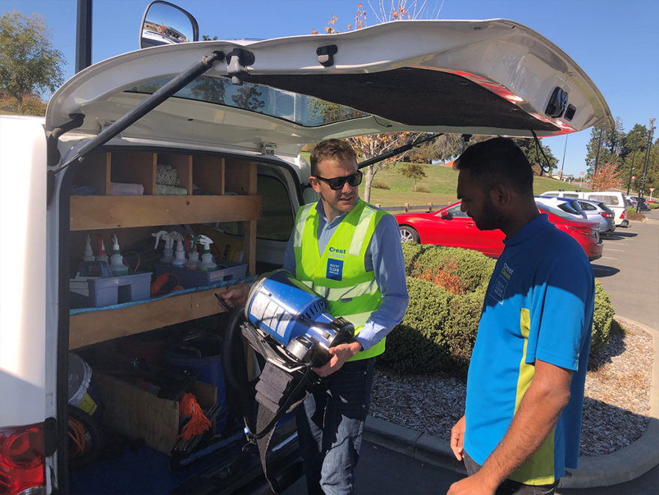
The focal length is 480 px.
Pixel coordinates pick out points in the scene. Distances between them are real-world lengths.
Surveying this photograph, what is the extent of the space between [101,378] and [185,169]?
142 centimetres

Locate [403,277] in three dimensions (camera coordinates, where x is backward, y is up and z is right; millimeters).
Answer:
(-2217, -138, 344)

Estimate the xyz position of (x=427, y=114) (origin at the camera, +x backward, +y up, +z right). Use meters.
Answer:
(-2.22, 0.62, 0.46)

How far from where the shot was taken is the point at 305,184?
3.33m

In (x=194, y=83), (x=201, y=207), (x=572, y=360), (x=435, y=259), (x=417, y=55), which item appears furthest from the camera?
(x=435, y=259)

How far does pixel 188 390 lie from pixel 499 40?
2727 millimetres

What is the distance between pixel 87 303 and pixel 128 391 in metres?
0.77

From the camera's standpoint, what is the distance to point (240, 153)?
9.30ft

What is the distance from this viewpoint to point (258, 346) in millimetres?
2045

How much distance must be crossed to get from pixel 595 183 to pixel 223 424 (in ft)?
143

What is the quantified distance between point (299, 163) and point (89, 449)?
2.18 metres

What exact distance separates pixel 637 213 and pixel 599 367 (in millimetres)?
37139

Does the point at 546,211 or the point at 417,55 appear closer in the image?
the point at 417,55

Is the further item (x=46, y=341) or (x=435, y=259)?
(x=435, y=259)

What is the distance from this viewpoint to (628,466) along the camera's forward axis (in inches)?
139

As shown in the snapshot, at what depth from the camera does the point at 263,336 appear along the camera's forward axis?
204 cm

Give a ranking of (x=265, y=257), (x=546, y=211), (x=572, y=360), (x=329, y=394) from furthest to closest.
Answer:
1. (x=546, y=211)
2. (x=265, y=257)
3. (x=329, y=394)
4. (x=572, y=360)

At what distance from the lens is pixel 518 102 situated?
1.42 metres

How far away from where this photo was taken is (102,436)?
2639 mm

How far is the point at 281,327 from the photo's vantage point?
76.9 inches

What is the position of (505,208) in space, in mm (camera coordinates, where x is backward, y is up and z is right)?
(-1671, 138, 619)

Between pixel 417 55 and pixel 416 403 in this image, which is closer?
pixel 417 55

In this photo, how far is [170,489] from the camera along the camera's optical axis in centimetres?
237
